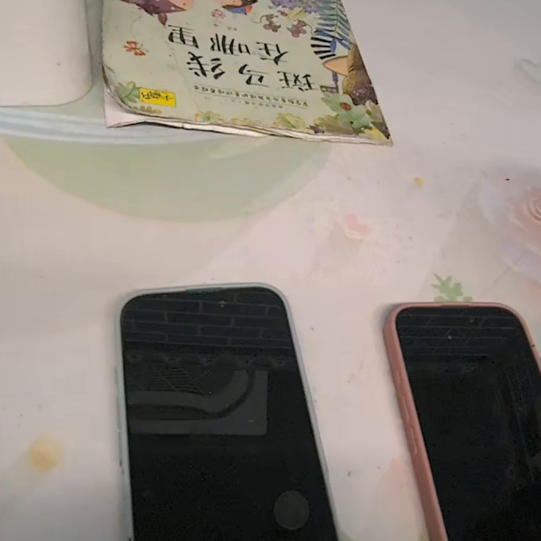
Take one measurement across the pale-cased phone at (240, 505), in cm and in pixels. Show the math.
True span ~ 7.1 cm
Edges: (129, 515), (329, 498)
Apparent span = sqrt((329 - 129)**2 + (515 - 498)**2) = 201 px
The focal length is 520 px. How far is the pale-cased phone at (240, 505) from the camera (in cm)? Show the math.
Distance from the camera = focal length * true span / apparent span = 520 * 7.1 / 201 = 18.4 cm
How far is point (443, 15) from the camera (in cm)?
43.5
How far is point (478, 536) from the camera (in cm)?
20.3
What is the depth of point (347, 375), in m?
0.234
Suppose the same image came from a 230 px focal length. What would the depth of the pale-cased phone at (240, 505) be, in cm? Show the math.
Distance from the camera = focal length * true span / apparent span = 230 * 7.1 / 201 = 8.1 cm
